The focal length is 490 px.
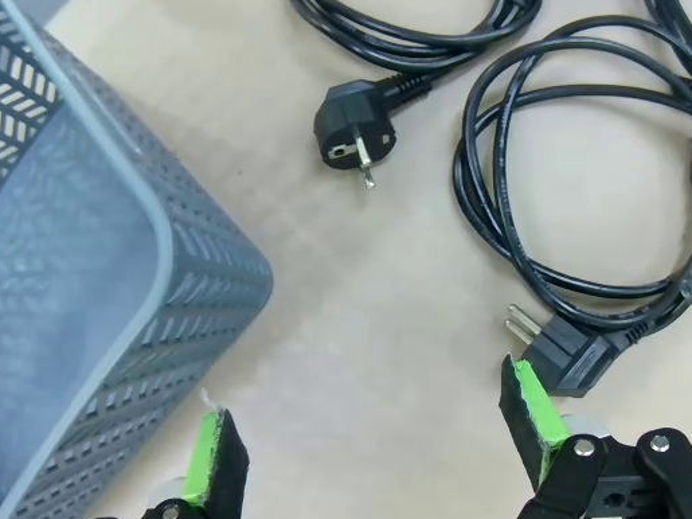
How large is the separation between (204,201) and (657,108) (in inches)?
9.82

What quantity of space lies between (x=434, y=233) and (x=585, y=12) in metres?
0.163

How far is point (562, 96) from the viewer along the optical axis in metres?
0.231

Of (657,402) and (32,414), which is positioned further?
(32,414)

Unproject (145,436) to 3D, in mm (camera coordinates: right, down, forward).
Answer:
(-106, 92, 230)

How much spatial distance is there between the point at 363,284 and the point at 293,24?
15.5 centimetres

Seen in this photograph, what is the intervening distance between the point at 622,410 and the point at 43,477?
0.268 meters

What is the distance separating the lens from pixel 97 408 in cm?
14.4

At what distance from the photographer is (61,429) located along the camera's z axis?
0.436ft

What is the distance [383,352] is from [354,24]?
17.7cm

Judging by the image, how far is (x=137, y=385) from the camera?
16.2cm

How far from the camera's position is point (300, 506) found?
9.41 inches

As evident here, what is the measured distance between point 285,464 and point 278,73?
213 mm

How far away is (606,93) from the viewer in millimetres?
225

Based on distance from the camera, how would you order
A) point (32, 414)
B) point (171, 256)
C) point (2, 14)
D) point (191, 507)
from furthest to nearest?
point (32, 414) > point (2, 14) > point (171, 256) > point (191, 507)

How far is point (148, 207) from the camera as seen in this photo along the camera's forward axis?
0.421 feet

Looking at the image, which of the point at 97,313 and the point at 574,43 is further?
the point at 97,313

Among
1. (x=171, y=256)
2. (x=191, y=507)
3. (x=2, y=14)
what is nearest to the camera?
(x=191, y=507)

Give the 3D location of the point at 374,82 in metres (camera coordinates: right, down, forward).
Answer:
(0.013, -0.087, 0.229)

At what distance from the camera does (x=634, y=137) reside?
228 mm

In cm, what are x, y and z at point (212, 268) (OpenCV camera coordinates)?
(-4.4, 0.3, 15.9)

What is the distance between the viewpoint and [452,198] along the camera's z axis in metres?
0.240

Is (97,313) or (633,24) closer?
(633,24)
